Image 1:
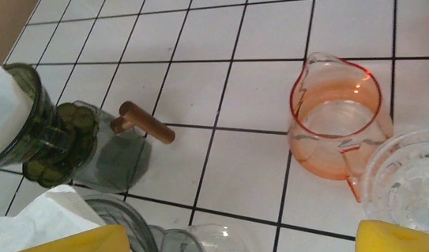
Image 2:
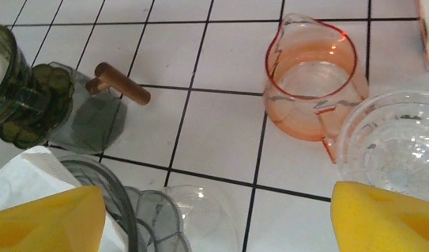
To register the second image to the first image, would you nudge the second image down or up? down
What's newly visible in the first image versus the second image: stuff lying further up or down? up
